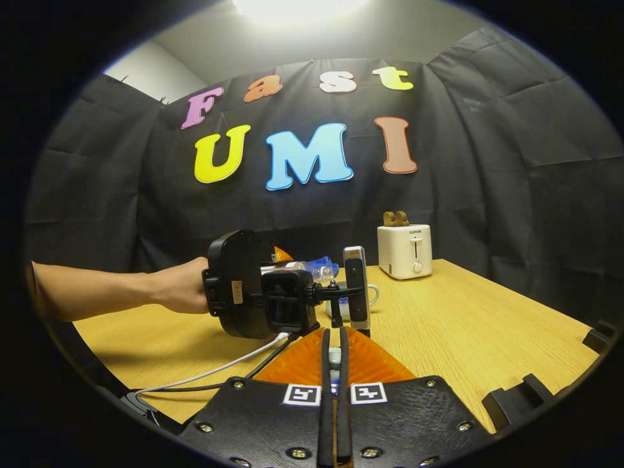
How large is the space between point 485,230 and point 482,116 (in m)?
0.568

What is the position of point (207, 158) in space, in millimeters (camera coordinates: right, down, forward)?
(-512, -410, 846)

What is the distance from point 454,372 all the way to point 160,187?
1306 mm

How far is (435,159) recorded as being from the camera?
73.0 centimetres

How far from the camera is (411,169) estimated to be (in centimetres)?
74.8

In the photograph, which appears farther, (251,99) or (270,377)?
(251,99)

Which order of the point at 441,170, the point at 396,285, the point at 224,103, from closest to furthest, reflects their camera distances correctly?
1. the point at 396,285
2. the point at 441,170
3. the point at 224,103

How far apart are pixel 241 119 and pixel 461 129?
1.045 m

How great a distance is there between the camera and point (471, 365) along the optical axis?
0.134m

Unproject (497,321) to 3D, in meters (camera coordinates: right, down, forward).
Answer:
(0.288, 0.157, 0.198)

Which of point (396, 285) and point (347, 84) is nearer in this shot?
point (396, 285)

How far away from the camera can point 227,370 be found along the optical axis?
19.6cm

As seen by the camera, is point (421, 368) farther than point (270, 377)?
Yes

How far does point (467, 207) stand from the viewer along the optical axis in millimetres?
650

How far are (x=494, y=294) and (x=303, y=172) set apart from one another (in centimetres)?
77.7

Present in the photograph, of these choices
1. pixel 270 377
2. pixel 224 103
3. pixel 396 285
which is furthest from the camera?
pixel 224 103

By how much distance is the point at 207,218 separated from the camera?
2.801 ft

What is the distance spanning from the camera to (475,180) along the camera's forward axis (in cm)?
61.3

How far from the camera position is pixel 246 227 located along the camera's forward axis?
83.3cm

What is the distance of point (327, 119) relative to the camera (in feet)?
2.627

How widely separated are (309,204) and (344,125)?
17.06 inches

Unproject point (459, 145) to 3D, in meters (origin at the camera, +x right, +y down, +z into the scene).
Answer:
(0.618, -0.445, 0.648)

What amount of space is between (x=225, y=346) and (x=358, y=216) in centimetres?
66.2
